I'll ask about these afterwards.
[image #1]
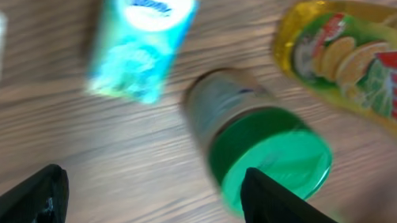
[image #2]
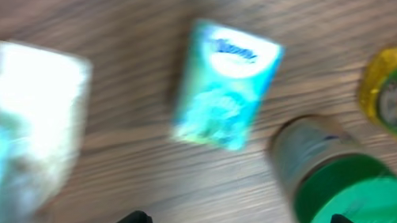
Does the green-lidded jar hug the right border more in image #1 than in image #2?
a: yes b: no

b: no

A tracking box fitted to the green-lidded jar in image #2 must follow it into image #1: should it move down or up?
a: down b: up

b: up

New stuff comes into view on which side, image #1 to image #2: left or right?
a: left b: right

a: left

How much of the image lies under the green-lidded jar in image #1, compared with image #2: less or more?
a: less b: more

b: more

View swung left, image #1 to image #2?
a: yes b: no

a: yes

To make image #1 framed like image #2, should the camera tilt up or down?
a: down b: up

b: up

